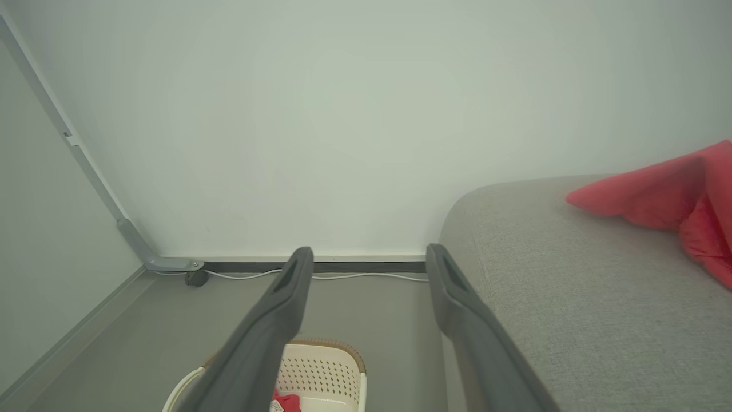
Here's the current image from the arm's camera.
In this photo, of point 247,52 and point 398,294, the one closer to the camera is point 247,52.
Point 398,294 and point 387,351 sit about 18.0 centimeters from each other.
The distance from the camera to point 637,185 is 27.5 centimeters.
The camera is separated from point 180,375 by 66.7 centimeters.
